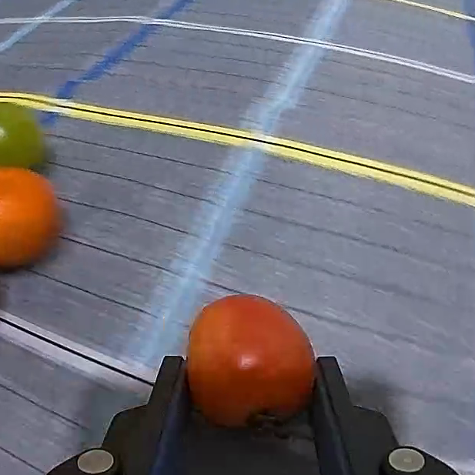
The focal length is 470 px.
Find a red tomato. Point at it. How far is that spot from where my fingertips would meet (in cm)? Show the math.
Where the fingertips would meet: pixel (250, 380), depth ≈ 12.9 cm
Red tomato: pixel (252, 359), depth ≈ 10.1 cm
Ahead = object depth - fingertip depth = 10.1 - 12.9 = -2.8 cm
Right of the fingertips ≈ 0.0 cm
Down from the fingertips ≈ -1.3 cm
Distance = √(ahead² + right² + down²) = √((-2.8)² + 0.0² + (-1.3)²) = 3.1 cm
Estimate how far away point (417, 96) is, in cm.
22.0
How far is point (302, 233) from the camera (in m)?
0.163
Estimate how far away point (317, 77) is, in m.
0.230
